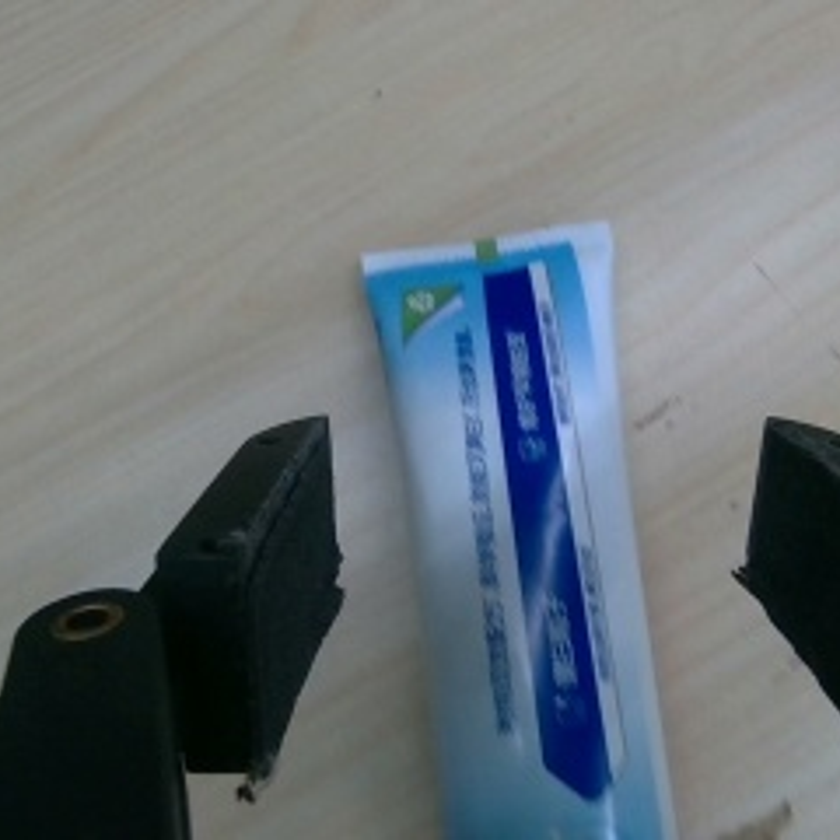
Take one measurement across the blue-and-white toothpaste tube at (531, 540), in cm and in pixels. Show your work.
Real span ≈ 4.1 cm
Endpoints: (416, 553), (632, 530)
Span in the image = √((632 - 416)² + (553 - 530)²) = 217 px
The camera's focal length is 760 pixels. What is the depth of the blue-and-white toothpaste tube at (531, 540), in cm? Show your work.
Depth = focal length · real span / span in the image = 760 · 4.1 / 217 = 14.4 cm
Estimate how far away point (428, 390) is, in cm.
15.4
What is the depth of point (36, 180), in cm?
20.0
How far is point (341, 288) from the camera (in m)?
0.186
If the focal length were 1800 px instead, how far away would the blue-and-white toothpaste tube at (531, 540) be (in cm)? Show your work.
Depth = focal length · real span / span in the image = 1800 · 4.1 / 217 = 34.0 cm
